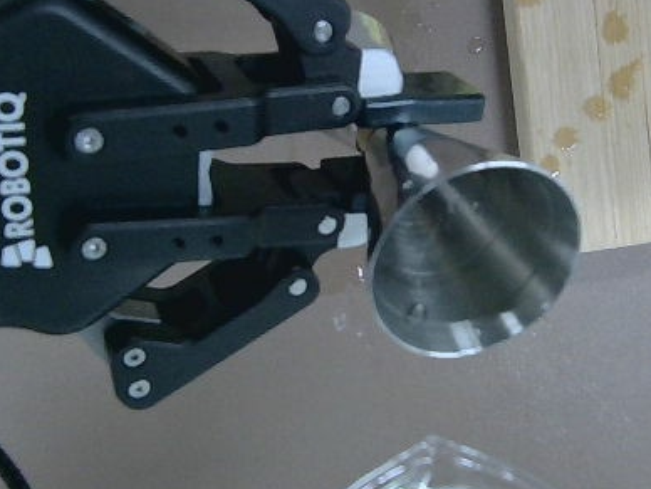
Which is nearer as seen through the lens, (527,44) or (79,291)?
(79,291)

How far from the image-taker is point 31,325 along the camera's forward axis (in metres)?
0.178

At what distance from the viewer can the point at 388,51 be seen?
0.599 ft

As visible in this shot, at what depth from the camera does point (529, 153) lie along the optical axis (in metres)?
0.384

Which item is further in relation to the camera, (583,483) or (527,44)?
(583,483)

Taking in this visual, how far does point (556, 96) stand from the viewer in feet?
1.245

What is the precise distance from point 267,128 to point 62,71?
0.043 metres

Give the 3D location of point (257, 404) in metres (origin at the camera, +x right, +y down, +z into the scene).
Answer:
(-0.034, 0.081, 0.400)

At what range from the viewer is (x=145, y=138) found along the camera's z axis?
16.4 cm

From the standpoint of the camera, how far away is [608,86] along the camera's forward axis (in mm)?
380

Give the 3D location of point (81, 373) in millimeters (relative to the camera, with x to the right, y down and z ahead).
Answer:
(-120, 63, 392)

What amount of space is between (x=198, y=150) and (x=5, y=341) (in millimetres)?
261

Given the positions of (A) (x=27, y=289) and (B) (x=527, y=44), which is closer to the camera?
(A) (x=27, y=289)

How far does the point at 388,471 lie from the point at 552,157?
182 mm

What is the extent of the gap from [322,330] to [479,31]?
0.565ft

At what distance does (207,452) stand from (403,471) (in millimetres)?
101

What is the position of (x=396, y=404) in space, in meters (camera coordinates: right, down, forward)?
(0.037, 0.083, 0.406)

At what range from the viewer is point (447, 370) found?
406mm

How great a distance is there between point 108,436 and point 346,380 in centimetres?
12.1

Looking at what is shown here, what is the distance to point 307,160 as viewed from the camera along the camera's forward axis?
0.391 metres

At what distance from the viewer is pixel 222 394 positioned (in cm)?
39.8

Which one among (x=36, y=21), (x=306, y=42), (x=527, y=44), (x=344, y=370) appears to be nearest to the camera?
(x=36, y=21)

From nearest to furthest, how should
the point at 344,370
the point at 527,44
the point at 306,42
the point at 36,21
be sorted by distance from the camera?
the point at 36,21, the point at 306,42, the point at 527,44, the point at 344,370
